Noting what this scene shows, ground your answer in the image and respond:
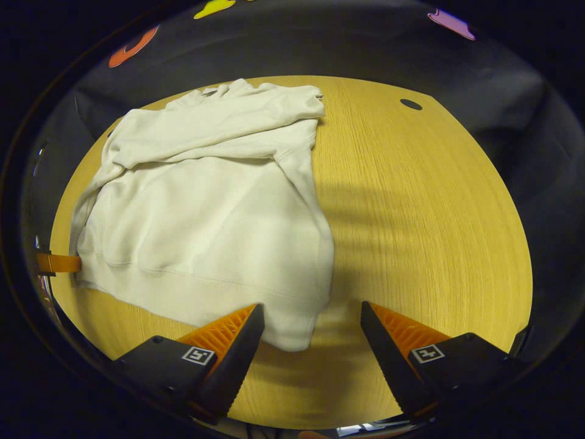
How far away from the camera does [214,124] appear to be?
0.26m

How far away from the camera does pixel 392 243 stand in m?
0.17

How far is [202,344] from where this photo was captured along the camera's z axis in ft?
0.26

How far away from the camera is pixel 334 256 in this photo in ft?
0.54

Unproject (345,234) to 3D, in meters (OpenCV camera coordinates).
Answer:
(0.049, 0.016, 0.176)

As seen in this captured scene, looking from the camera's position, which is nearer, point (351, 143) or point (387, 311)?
point (387, 311)

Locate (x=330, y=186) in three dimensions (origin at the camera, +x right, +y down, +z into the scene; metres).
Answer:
(0.040, -0.040, 0.204)

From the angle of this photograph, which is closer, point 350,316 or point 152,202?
point 350,316

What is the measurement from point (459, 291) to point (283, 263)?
185 mm

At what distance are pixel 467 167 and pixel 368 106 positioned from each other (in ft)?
0.74

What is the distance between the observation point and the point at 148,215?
0.16 metres

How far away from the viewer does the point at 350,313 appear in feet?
0.46

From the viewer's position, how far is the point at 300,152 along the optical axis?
0.668 ft

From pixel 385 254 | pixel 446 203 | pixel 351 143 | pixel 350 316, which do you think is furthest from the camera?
pixel 351 143

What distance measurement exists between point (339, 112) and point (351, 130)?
0.218 feet

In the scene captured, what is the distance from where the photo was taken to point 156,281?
14.6 centimetres

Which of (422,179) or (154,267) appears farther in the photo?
(422,179)

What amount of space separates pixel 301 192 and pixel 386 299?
133 millimetres

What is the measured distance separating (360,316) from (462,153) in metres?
0.36

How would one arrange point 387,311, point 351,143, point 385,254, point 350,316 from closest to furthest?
point 387,311
point 350,316
point 385,254
point 351,143

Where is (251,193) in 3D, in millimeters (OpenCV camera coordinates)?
(-41, -29, 190)

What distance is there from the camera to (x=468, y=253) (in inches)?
6.04

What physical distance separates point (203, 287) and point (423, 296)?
0.20 m
